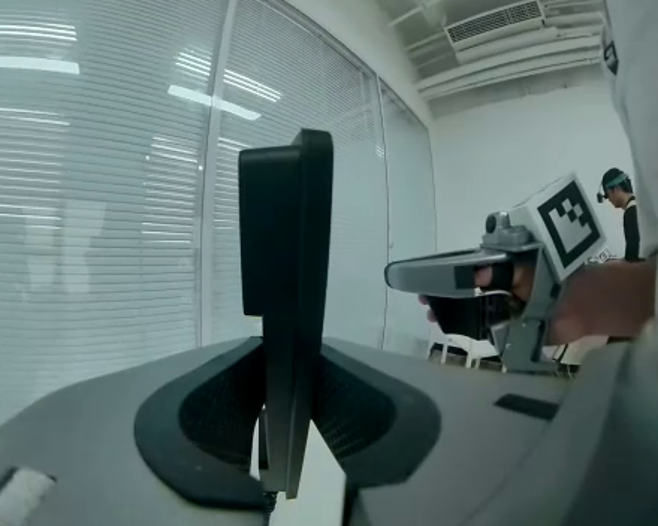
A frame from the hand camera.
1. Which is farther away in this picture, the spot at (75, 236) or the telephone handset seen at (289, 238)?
The spot at (75, 236).
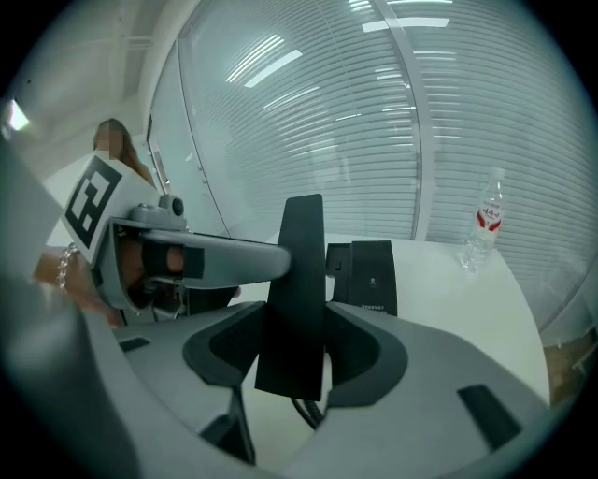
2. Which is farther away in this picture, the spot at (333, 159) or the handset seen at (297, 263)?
The spot at (333, 159).
